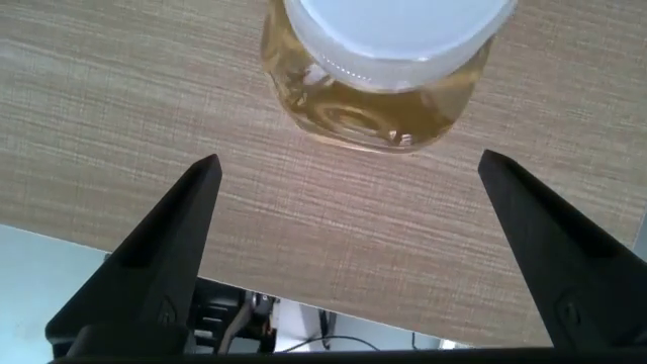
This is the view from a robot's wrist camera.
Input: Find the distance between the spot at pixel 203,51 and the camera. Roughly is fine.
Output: The spot at pixel 203,51 appears at a camera distance of 230mm.
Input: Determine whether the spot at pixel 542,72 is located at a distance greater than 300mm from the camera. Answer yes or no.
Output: no
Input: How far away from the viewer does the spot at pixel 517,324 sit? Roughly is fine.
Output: From the viewpoint of this photo, the spot at pixel 517,324 is 232mm away.
